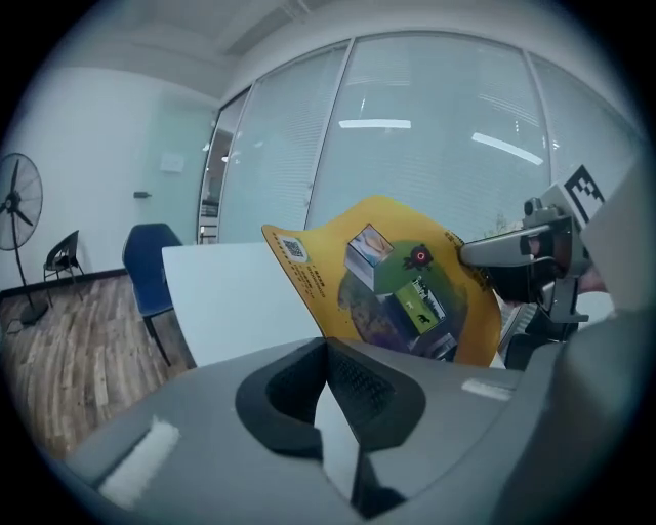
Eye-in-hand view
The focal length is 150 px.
* **the spot at (212, 139) z distance from camera:** 154.3 cm.
* **the spot at (429, 212) depth beyond the spot at (246, 298):** 17.2 cm.
* **dist the spot at (211, 200) to the spot at (246, 298):** 240.9 cm.
* **3D distance between the spot at (398, 165) and the spot at (249, 269):** 72.2 cm.
* **front-most of the spot at (346, 208), the spot at (249, 269):** The spot at (249, 269).
* **the spot at (346, 208)–the spot at (212, 139) distance:** 241.5 cm.
